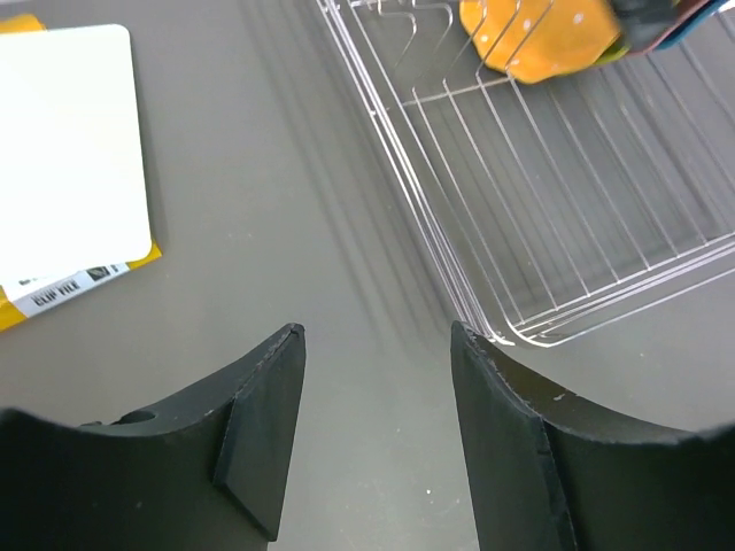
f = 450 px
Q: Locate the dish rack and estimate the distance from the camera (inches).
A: (x=551, y=230), 14.7 inches
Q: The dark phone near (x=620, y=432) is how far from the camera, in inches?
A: no dark phone visible
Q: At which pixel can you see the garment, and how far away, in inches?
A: not in frame
